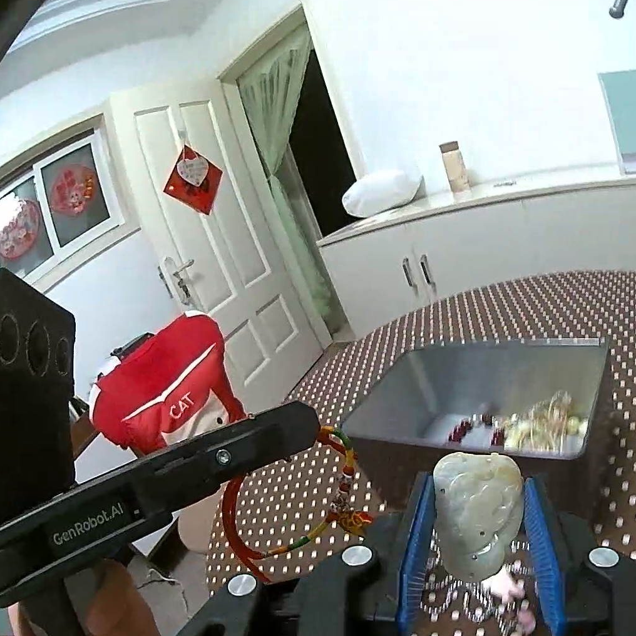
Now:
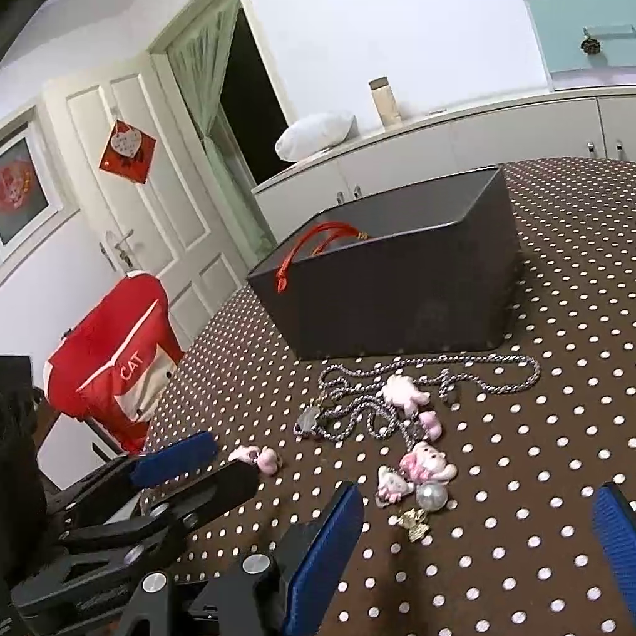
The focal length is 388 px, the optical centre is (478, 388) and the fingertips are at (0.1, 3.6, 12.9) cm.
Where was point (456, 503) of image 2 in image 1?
out of view
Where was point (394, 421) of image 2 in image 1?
[490, 606]
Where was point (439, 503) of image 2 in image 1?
out of view
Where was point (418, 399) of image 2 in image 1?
[515, 592]
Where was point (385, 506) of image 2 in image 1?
out of view
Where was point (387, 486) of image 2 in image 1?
out of view
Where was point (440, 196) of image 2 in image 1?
[557, 364]
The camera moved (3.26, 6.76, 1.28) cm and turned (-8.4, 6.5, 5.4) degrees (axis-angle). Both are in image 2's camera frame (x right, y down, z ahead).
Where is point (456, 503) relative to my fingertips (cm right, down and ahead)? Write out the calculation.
In image 1: out of view, so can't triangulate
Estimated depth ≈ 13.7 cm
Right of the camera = (x - centre x) · depth / focal length = (456 - 478) · 13.7 / 388 = -0.8 cm
Down from the camera = (y - centre y) · depth / focal length = (503 - 388) · 13.7 / 388 = 4.1 cm
Offset = (right, down, depth) - fingertips = (-0.8, 4.1, 13.7) - (0.1, 3.6, 12.9) = (-0.9, 0.5, 0.8) cm
Between the fingers? maybe
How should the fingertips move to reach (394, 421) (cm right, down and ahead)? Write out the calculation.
In image 1: (490, 606)
Lens distortion: too large to triangulate
Estimated depth ≈ 17.0 cm
Right of the camera = (x - centre x) · depth / focal length = (394 - 478) · 17.0 / 388 = -3.7 cm
Down from the camera = (y - centre y) · depth / focal length = (421 - 388) · 17.0 / 388 = 1.4 cm
Offset = (right, down, depth) - fingertips = (-3.7, 1.4, 17.0) - (0.1, 3.6, 12.9) = (-3.8, -2.2, 4.1) cm
Between the fingers? no
